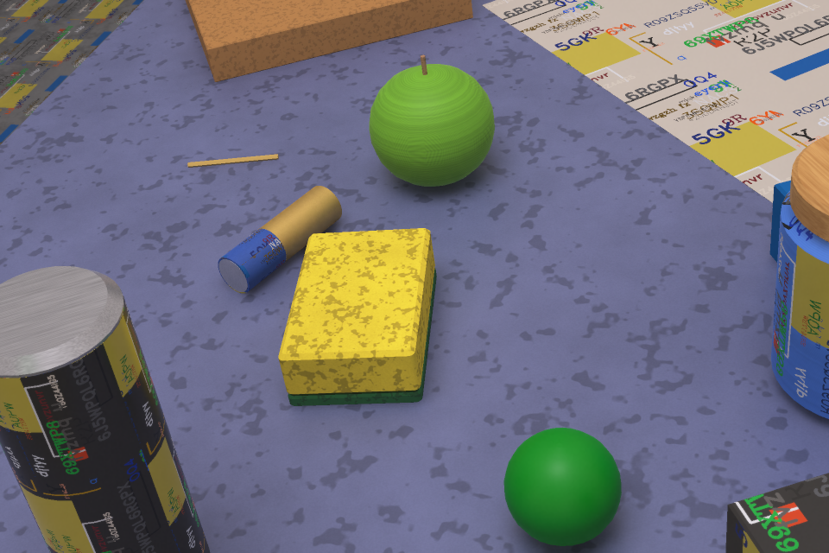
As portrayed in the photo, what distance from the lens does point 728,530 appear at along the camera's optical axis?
1.181ft

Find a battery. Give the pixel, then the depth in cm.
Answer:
(279, 239), 61.4 cm

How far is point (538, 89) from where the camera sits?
0.734 m

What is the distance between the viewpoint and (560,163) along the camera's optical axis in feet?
2.192

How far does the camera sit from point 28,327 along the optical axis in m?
0.388

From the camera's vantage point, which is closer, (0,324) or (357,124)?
(0,324)

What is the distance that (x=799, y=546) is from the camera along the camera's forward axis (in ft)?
1.112

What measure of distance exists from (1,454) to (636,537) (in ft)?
0.898

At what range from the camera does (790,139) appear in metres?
0.659

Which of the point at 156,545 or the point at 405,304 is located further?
the point at 405,304

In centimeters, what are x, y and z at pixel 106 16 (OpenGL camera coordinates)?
(-69.4, 58.5, -281.8)

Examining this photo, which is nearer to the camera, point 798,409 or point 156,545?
point 156,545

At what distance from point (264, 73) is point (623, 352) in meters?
0.351

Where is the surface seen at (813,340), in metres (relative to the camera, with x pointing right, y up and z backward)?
(0.151, -0.024, -0.473)

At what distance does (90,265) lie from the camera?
64.7 centimetres

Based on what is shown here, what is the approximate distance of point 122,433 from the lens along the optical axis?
0.403m

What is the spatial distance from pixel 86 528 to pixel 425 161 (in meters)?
0.282

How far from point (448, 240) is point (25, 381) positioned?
11.28 inches
